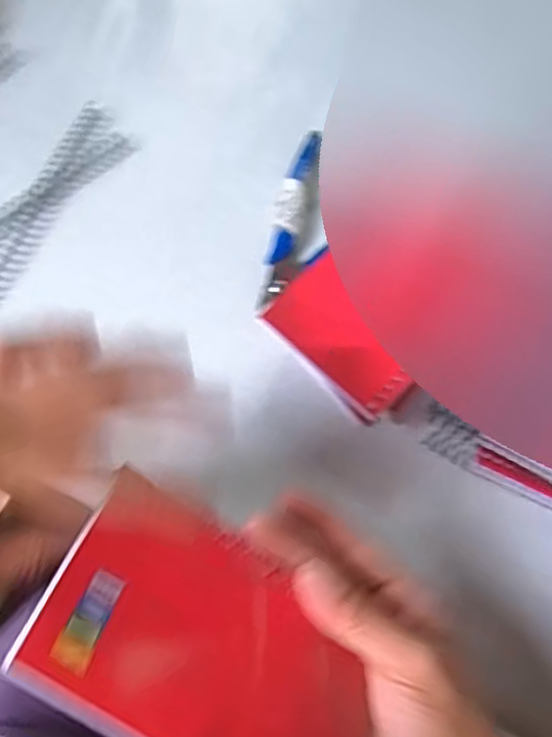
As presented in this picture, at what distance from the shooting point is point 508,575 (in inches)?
14.10

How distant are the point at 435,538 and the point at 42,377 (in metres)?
0.22

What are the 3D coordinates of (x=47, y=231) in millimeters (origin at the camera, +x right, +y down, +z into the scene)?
(-138, -82, 421)

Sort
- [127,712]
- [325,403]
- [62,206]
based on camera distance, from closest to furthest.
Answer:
[127,712], [325,403], [62,206]

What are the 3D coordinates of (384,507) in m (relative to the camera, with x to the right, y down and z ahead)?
(0.057, 0.073, 0.371)

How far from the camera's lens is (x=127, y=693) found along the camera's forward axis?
226mm

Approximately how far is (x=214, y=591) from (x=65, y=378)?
0.10m

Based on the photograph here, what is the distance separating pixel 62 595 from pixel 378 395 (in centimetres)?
18.3

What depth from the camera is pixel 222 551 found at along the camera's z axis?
0.26 metres

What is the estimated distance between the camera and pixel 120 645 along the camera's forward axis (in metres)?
0.23

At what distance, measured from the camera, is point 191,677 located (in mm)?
240

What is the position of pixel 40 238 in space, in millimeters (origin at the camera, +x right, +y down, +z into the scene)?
(-142, -78, 420)

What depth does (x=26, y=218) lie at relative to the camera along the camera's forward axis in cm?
42.2

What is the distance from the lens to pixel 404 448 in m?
0.38

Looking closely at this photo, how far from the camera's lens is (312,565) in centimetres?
27.6

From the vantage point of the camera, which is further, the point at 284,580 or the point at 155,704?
the point at 284,580

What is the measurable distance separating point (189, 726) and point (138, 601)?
0.146ft

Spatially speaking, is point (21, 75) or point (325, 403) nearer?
point (325, 403)

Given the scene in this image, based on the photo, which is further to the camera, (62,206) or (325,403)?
(62,206)

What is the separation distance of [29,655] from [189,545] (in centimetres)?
6.7

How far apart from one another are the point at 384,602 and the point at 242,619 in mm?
66

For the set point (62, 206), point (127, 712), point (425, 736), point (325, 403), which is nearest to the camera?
point (127, 712)

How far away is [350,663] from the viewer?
0.27 m
